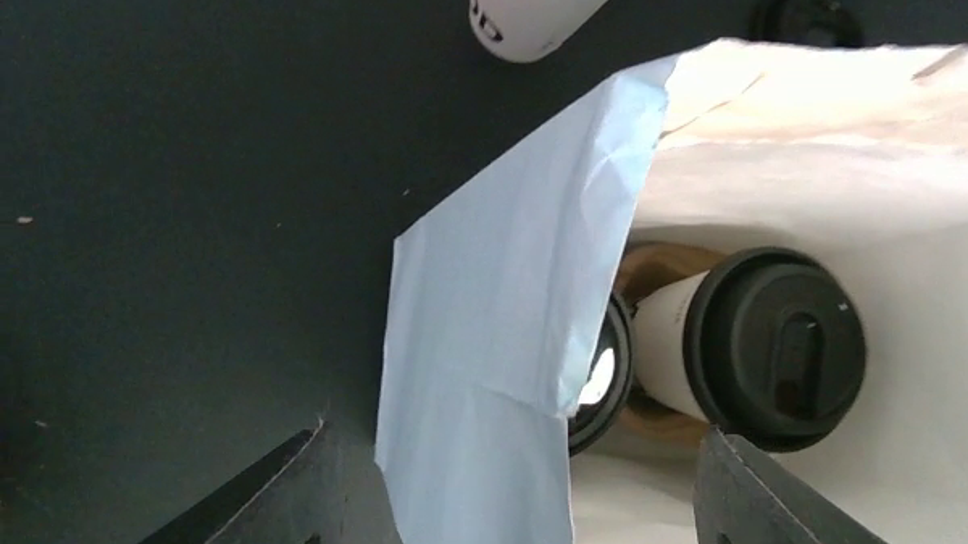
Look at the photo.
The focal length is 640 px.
**Still short of the black lid at (776, 354) after the jaws advance 340 millimeters straight ahead? True or false?**
false

**How far do the fingertips need to slide left or right to match up with the black lid at (776, 354) (millimetres)?**
right: 104 millimeters

**Is the brown cup carrier at (654, 265) leftwards compared to the claw? True or false?**
false

